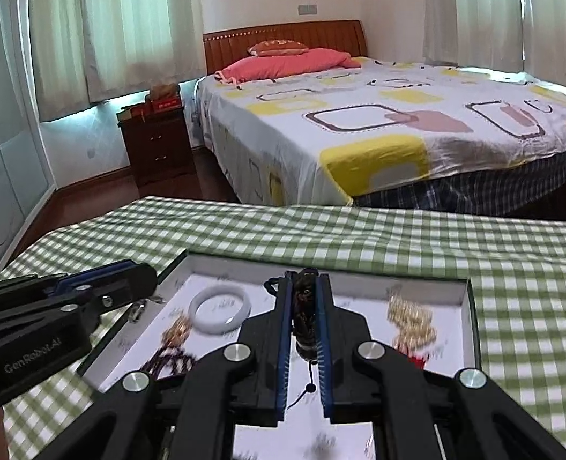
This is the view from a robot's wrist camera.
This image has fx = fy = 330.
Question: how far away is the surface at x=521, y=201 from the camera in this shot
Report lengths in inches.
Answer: approx. 30.1 in

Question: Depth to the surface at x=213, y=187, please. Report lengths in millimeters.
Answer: approx. 1958 mm

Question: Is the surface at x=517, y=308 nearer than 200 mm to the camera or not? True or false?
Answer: false

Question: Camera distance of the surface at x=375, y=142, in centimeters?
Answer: approx. 56.5 cm

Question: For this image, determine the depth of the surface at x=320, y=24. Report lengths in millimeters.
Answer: approx. 2345 mm

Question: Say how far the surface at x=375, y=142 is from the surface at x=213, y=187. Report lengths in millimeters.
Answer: approx. 1516 mm

